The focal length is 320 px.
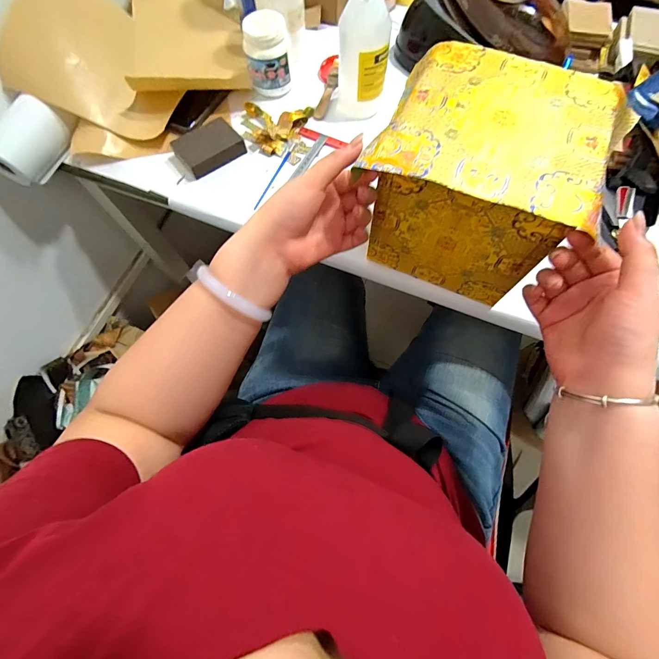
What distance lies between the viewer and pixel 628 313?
245mm

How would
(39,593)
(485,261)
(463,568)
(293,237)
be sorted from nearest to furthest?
(39,593) → (463,568) → (293,237) → (485,261)

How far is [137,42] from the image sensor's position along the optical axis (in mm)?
562

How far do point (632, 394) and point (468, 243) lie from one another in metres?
0.190

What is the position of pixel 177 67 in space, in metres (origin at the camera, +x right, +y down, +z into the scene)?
(-0.279, -0.482, 0.595)

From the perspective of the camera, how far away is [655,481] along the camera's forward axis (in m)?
0.250

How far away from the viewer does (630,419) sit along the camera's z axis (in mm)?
248

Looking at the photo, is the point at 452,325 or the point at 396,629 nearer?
the point at 396,629

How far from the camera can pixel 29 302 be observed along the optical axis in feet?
2.253

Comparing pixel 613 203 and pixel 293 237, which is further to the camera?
pixel 613 203

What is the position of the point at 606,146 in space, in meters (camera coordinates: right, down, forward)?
(0.242, -0.160, 0.284)

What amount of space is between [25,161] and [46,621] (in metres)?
0.662

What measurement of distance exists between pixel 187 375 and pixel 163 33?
2.190 feet

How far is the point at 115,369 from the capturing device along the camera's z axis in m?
0.323

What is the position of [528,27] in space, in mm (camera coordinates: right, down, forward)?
(304, -459, 494)

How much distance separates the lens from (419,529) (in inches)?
9.00

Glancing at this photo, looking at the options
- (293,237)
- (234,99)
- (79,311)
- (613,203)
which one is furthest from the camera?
(79,311)

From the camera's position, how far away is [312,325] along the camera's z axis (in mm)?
619

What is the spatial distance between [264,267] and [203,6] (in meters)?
0.675

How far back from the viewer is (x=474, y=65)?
1.061 feet

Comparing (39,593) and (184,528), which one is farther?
(184,528)

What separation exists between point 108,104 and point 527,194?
0.631 metres

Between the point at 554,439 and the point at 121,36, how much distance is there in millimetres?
857
